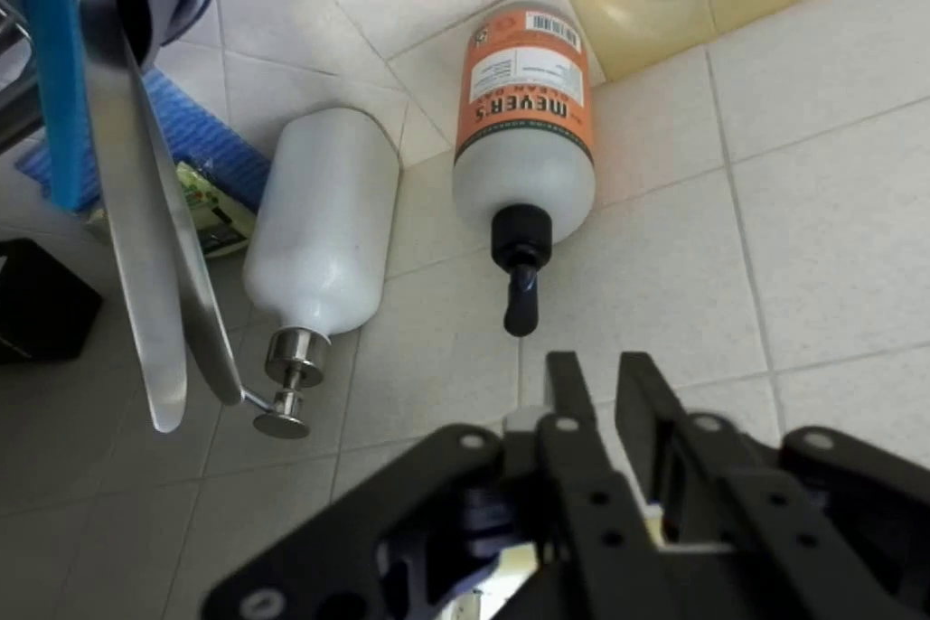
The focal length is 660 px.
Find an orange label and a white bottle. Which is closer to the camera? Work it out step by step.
Orange label: at (525, 66), depth ≈ 30.9 cm
White bottle: at (315, 256), depth ≈ 34.7 cm
Compare the depths: 30.9 < 34.7
Closer: orange label
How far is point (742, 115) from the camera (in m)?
0.32
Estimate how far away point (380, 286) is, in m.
0.39
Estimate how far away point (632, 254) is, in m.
0.32
